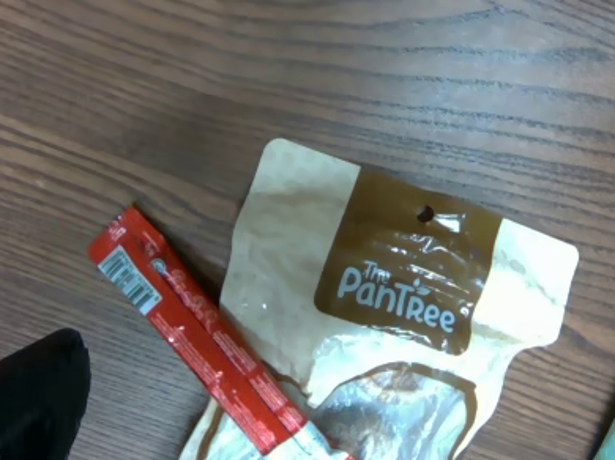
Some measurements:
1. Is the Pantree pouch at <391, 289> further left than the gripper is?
No
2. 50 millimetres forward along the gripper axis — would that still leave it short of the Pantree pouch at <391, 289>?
Yes
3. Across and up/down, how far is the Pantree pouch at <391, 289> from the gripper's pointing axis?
18 millimetres to the right and 67 millimetres down
